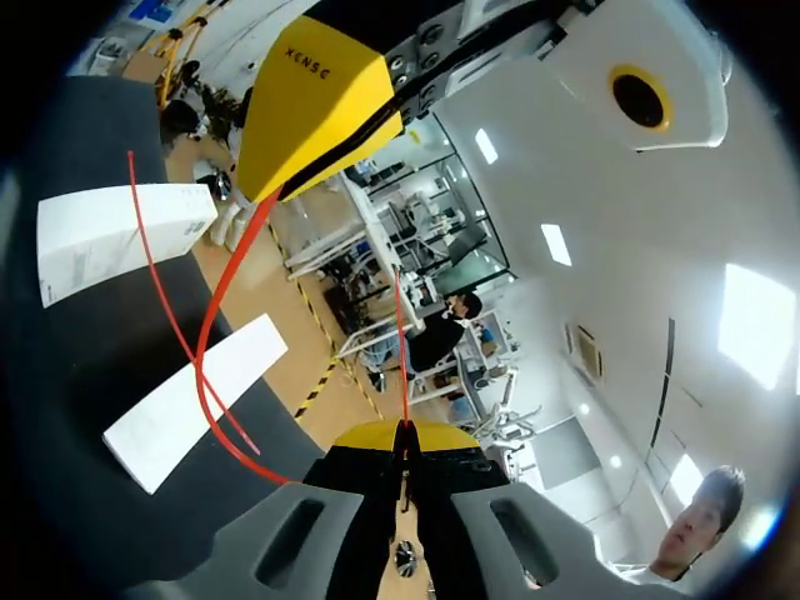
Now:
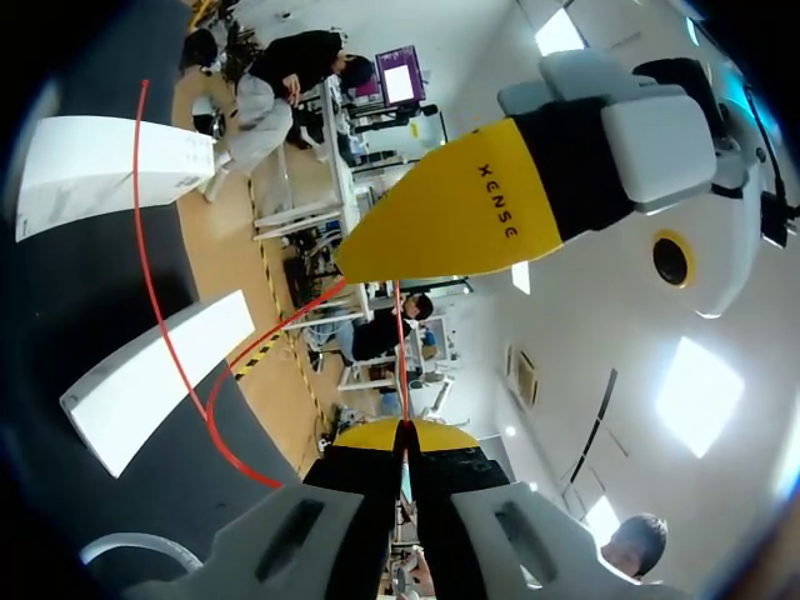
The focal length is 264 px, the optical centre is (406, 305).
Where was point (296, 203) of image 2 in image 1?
[321, 235]
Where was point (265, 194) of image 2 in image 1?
[289, 234]
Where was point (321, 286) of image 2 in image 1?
[367, 309]
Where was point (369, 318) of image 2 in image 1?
[420, 327]
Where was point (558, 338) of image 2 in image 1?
[609, 302]
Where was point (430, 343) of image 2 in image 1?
[488, 339]
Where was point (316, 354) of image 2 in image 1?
[377, 375]
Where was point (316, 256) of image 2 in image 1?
[355, 281]
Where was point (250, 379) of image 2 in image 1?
[313, 412]
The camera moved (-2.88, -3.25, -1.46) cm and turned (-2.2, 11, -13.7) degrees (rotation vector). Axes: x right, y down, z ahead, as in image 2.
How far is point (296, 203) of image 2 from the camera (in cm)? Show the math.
Match in image 1: (321, 235)
Lens distortion: too large to triangulate
Depth ~ 257.5 cm
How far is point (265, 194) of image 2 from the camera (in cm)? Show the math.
Match in image 1: (289, 234)
Lens distortion: too large to triangulate
Depth ~ 184.8 cm
